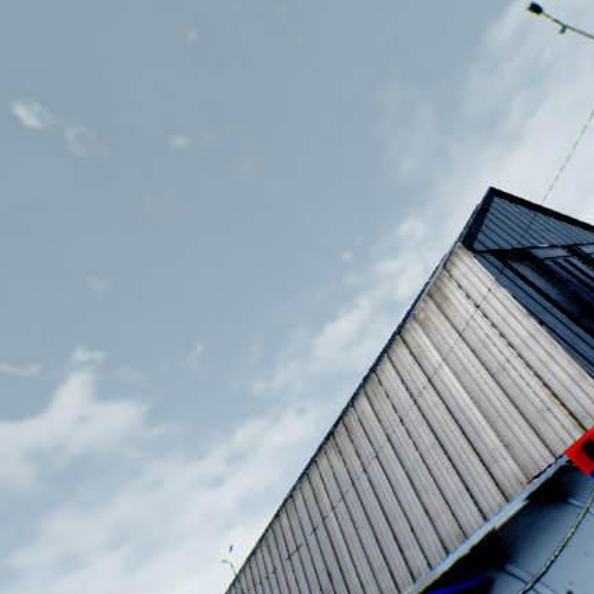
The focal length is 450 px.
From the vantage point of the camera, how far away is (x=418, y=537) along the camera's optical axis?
67.6 ft

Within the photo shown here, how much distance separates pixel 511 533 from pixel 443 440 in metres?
15.4

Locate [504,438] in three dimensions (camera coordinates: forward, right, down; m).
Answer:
(16.72, 8.03, 5.44)

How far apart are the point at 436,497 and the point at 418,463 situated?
1.61m

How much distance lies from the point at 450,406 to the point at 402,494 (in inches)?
219

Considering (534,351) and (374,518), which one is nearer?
(534,351)

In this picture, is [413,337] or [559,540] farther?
[413,337]

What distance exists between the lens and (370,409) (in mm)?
24130

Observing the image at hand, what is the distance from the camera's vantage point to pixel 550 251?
77.6ft

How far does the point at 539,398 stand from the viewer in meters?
15.5

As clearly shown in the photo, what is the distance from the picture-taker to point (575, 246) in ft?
86.3

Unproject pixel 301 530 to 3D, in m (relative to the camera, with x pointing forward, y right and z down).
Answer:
(30.14, 0.46, 15.42)

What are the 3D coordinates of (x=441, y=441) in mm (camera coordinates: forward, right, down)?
(19539, 6507, 6403)

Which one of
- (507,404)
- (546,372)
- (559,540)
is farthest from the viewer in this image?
(507,404)

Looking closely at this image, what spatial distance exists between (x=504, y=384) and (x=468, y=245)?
20.0ft

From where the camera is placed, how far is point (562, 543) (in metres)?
4.72

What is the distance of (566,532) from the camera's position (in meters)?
4.89

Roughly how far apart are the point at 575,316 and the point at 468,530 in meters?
10.5

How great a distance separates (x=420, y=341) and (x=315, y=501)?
14.2m

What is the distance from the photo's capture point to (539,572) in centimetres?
435

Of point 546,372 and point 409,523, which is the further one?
point 409,523

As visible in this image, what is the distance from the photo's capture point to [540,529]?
4972mm

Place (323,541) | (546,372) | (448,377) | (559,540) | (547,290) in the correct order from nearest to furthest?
(559,540)
(546,372)
(448,377)
(547,290)
(323,541)
